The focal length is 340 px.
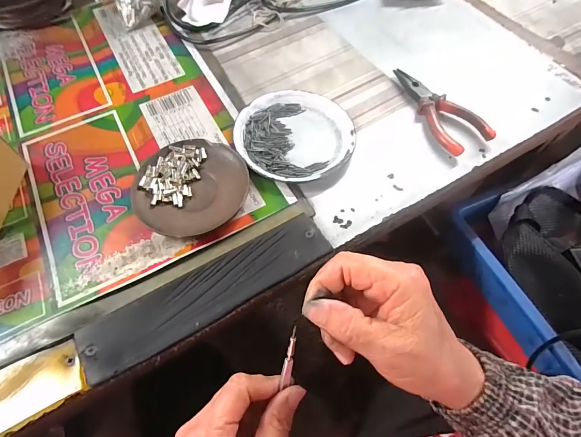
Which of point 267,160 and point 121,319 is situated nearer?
point 121,319

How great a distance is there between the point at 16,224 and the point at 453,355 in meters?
0.402

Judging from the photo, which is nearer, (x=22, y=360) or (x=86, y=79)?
(x=22, y=360)

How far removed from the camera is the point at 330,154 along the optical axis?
1.254ft

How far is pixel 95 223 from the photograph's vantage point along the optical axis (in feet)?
1.116

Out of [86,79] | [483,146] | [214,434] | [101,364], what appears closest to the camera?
[214,434]

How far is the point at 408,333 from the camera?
198 mm

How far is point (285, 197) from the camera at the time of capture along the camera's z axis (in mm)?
355

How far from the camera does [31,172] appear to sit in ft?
1.216

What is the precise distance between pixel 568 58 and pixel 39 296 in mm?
696

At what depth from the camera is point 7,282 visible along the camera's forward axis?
310 millimetres

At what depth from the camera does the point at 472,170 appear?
38.2cm

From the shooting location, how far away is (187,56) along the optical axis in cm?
46.3

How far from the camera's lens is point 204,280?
0.306 metres

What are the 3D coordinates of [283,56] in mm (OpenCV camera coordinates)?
(-10, -224, 472)

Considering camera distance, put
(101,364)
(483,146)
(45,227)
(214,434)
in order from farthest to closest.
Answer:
(483,146) > (45,227) > (101,364) > (214,434)

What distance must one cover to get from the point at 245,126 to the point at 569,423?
385 mm

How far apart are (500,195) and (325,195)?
0.876 ft

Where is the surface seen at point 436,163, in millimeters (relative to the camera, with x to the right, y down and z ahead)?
(165, -62, 386)

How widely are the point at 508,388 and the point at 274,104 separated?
35.3 centimetres

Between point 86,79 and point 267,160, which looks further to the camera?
point 86,79

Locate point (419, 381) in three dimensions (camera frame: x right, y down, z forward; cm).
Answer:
(7.6, 9.6, 20.0)

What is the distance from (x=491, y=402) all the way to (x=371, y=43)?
1.481 ft
